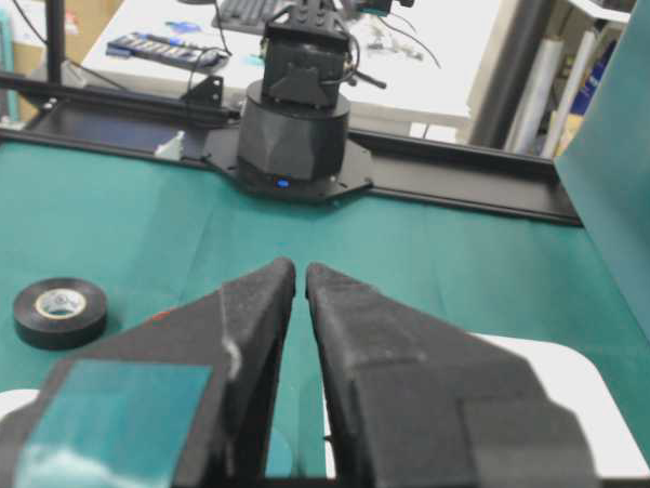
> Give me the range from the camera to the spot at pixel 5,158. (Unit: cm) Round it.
76
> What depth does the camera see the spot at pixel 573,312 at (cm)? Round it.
70
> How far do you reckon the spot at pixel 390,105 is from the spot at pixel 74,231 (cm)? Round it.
73
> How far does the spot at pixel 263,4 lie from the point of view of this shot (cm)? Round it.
152
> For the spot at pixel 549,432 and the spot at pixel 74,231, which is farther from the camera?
spot at pixel 74,231
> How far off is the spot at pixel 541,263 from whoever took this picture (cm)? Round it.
77
